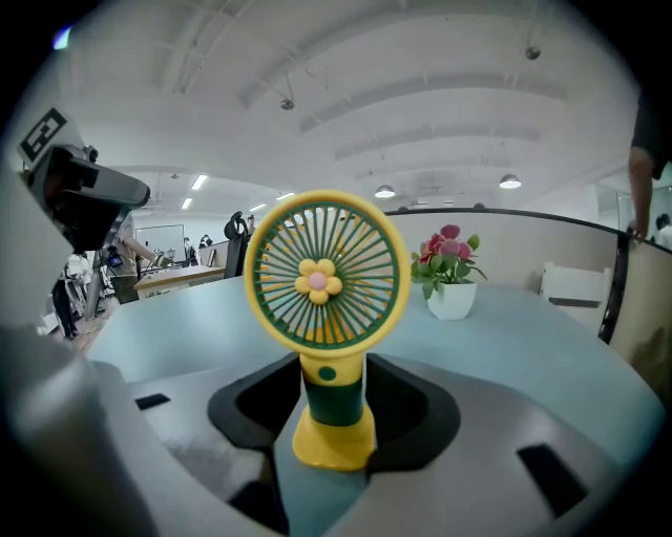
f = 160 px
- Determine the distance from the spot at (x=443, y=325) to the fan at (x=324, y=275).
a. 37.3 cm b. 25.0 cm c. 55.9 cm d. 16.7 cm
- b
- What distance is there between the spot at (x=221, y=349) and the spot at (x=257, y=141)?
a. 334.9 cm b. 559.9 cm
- a
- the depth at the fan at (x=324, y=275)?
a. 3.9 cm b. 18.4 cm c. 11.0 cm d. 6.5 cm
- d
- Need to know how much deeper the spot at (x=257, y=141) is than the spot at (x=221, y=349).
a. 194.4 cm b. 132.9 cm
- a
